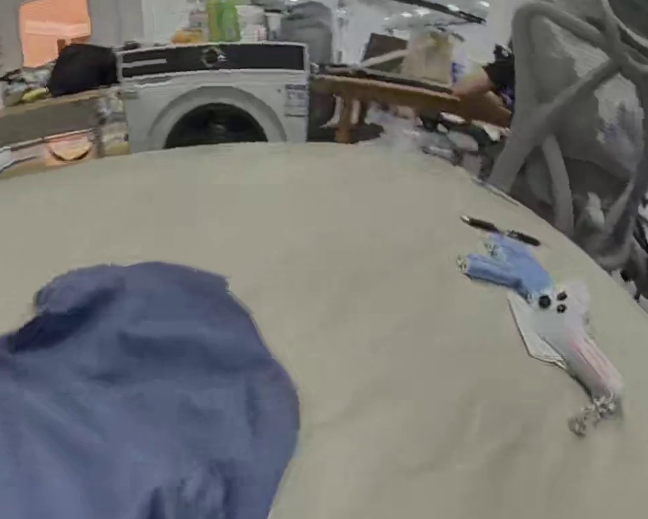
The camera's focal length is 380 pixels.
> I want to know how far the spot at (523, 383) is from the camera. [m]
~0.272 metres
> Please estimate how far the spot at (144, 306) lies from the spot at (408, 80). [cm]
~125.6 centimetres
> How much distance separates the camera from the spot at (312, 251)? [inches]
~16.1 inches
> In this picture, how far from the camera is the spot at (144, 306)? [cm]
~25.5 centimetres
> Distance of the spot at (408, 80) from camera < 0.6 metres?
no
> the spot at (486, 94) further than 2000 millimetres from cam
no
